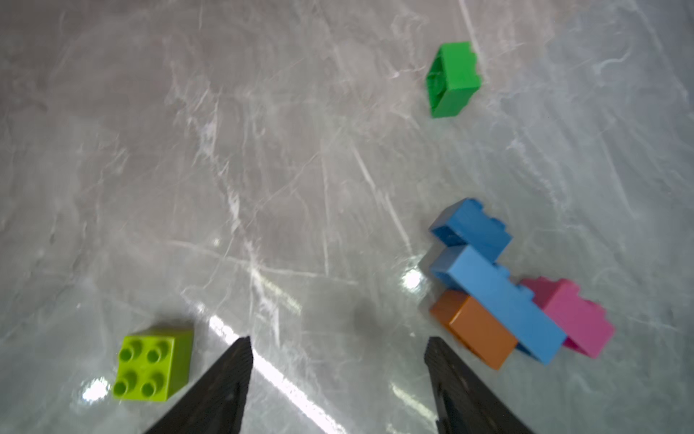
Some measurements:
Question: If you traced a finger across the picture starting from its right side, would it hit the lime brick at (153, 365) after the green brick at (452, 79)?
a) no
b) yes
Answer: b

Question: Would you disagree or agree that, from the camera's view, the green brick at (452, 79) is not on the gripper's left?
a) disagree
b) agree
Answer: b

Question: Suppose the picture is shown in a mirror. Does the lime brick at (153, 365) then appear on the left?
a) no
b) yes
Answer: a

